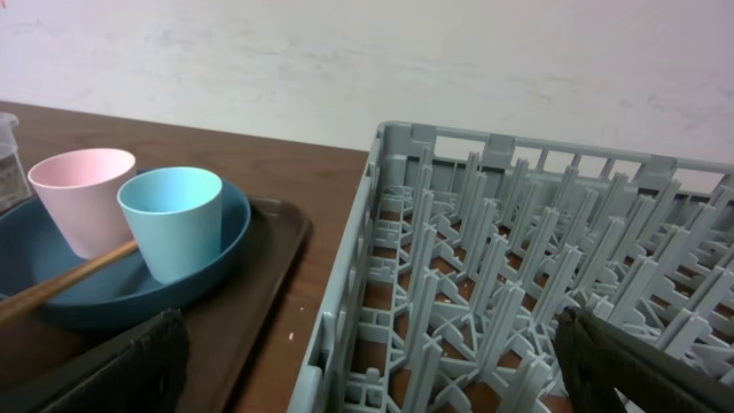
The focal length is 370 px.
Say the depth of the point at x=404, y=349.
About 10.8 inches from the camera.
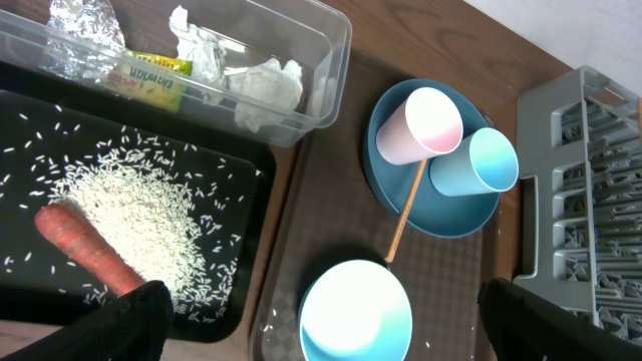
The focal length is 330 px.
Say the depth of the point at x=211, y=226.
About 12.9 inches from the camera.
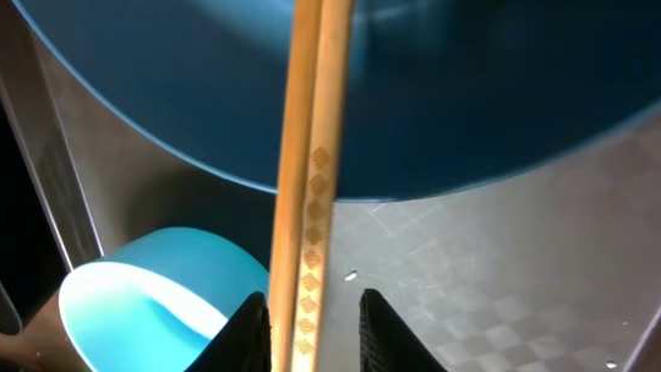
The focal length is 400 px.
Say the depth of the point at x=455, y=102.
About 4.5 inches from the camera.
